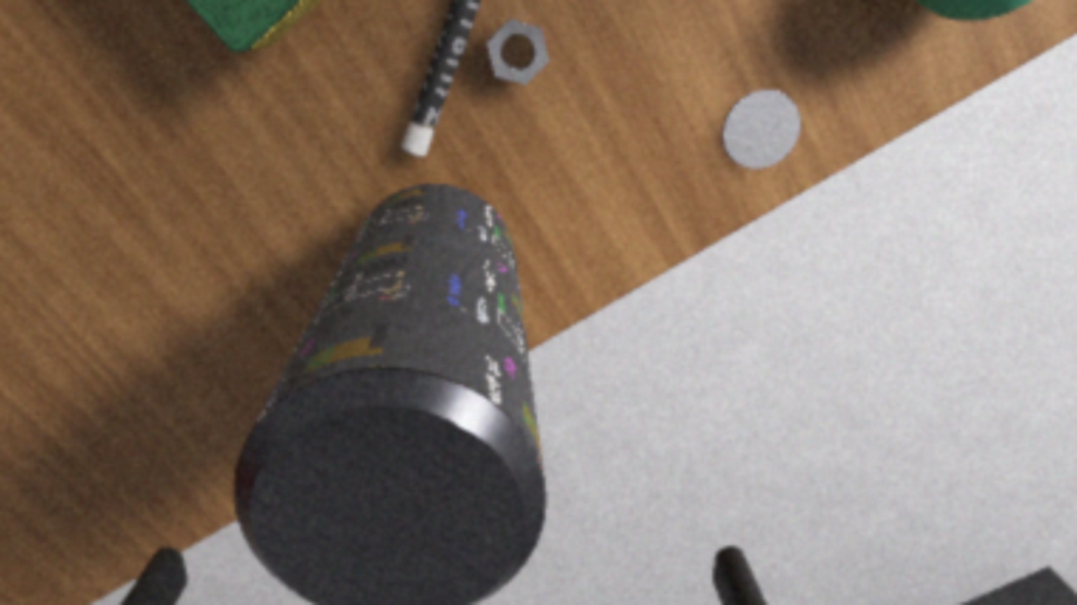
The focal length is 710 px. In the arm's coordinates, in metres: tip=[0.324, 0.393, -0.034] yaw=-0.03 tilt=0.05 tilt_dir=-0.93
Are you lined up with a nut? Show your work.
Nut: at (527, 69)
Going straight down, the gripper lands at: (450, 550)
Offset right in the picture ≈ 0.020 m
Offset up in the picture ≈ 0.071 m
Picture right, in the arm's axes = (cos(yaw), sin(yaw)) = (cos(-0.03), sin(-0.03)) = (1.000, -0.030)
Picture up, in the arm's axes = (-sin(yaw), cos(yaw)) = (0.030, 1.000)
Move = offset right · picture right + offset up · picture up = 0.020 · (1.000, -0.030) + 0.071 · (0.030, 1.000) = (0.022, 0.070) m
Target = tip + move = (0.324, 0.393) + (0.022, 0.070) = (0.346, 0.463) m
Length of the move = √(0.022² + 0.070²) = 0.073 m
Lined up (within 0.02 m)? 0.073 ≥ 0.02, so no
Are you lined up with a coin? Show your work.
Coin: at (761, 128)
Going straight down, the gripper lands at: (450, 550)
Offset right in the picture ≈ 0.093 m
Offset up in the picture ≈ 0.052 m
Picture right, in the arm's axes = (cos(yaw), sin(yaw)) = (cos(-0.03), sin(-0.03)) = (1.000, -0.030)
Picture up, in the arm's axes = (-sin(yaw), cos(yaw)) = (0.030, 1.000)
Move = offset right · picture right + offset up · picture up = 0.093 · (1.000, -0.030) + 0.052 · (0.030, 1.000) = (0.095, 0.049) m
Target = tip + move = (0.324, 0.393) + (0.095, 0.049) = (0.419, 0.442) m
Length of the move = √(0.095² + 0.049²) = 0.107 m
Lined up (within 0.02 m)? 0.107 ≥ 0.02, so no
